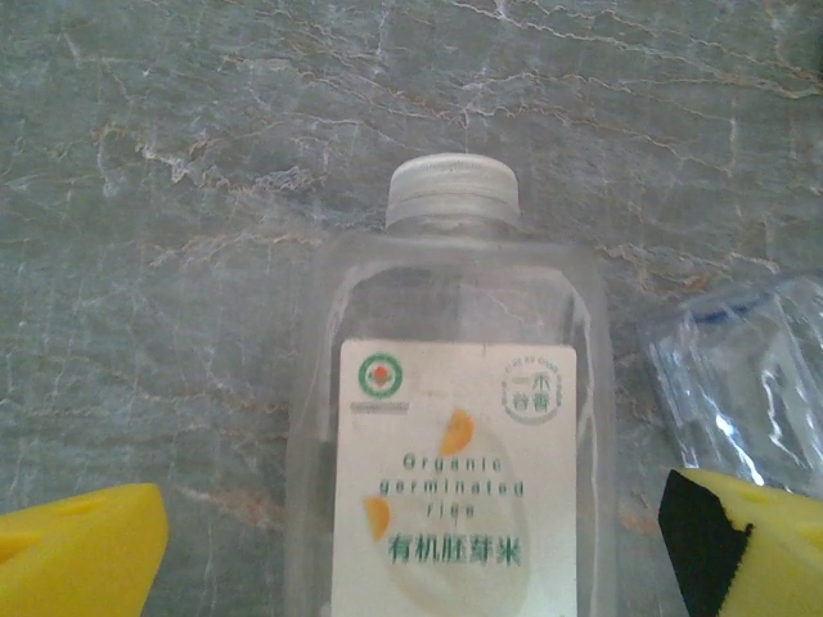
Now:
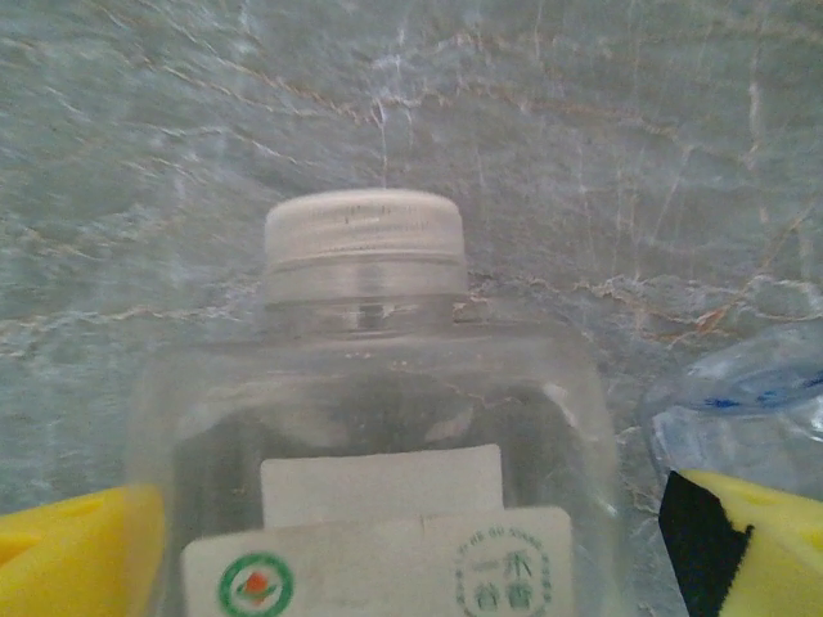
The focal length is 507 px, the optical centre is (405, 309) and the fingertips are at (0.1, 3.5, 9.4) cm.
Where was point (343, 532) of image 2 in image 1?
[435, 348]
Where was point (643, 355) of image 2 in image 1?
[644, 302]
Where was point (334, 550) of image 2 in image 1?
[429, 359]
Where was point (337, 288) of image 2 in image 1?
[441, 208]
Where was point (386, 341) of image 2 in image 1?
[466, 240]
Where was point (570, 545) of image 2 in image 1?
[575, 372]
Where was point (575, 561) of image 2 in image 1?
[578, 383]
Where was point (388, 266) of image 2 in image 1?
[473, 198]
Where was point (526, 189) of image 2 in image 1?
[564, 178]
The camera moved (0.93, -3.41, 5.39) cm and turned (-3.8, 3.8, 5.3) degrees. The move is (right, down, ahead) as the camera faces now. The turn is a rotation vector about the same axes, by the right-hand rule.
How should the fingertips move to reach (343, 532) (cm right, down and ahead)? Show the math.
In image 1: (435, 348)
Lens distortion: small
With the camera's turn undone = (435, 348) rotated by (3.8, -3.8, -5.3) degrees = (403, 313)
Parallax in y = 313 - 532 = -219 px
Pixels from centre = 313 - 309 = 4 px
Depth = (focal length * move down - pixels from centre * move ahead) / parallax = (507 * (-3.41) - 4 * 5.39) / (-219) = (-1728.87 - 21.56) / (-219) = -1750.43 / (-219) = 8.0 cm
Right of the camera = (x - centre x) * depth / focal length = (343 - 405) * 8.0 / 507 = -1.0 cm
Down from the camera = (y - centre y) * depth / focal length = (532 - 309) * 8.0 / 507 = 3.5 cm
From the fingertips = (right, down, depth) - fingertips = (-1.0, 3.5, 8.0) - (0.1, 3.5, 9.4) = (-1.1, 0.0, -1.4) cm
Between the fingers? yes
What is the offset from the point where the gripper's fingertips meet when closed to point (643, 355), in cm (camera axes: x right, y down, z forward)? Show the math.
In image 1: (644, 302)
Lens distortion: small
With the camera's turn undone = (644, 302) rotated by (3.8, -3.8, -5.3) degrees = (602, 249)
Parallax in y = 249 - 355 = -106 px
Pixels from centre = 249 - 309 = -60 px
Depth = (focal length * move down - pixels from centre * move ahead) / parallax = (507 * (-3.41) - (-60) * 5.39) / (-106) = (-1728.87 - (-323.4)) / (-106) = -1405.47 / (-106) = 13.3 cm
Right of the camera = (x - centre x) * depth / focal length = (643 - 405) * 13.3 / 507 = 6.2 cm
Down from the camera = (y - centre y) * depth / focal length = (355 - 309) * 13.3 / 507 = 1.2 cm
From the fingertips = (right, down, depth) - fingertips = (6.2, 1.2, 13.3) - (0.1, 3.5, 9.4) = (6.1, -2.3, 3.9) cm
Between the fingers? no
